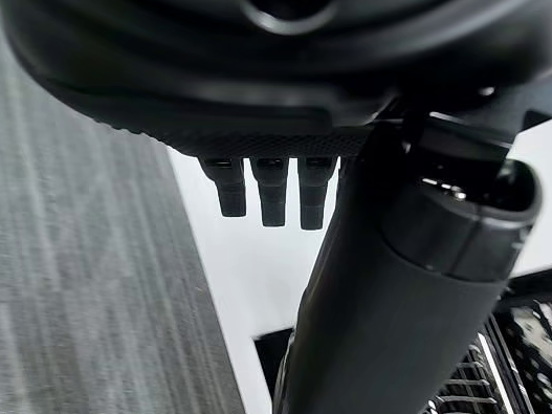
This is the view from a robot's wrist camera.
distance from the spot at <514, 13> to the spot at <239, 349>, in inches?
about 29.3 in

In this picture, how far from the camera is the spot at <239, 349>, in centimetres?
about 69.6 cm

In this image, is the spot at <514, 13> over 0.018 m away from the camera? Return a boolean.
true

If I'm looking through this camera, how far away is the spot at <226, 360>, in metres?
about 0.671 m

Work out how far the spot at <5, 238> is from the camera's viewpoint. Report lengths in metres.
about 0.530 m

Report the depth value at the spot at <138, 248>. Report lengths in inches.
about 25.3 in

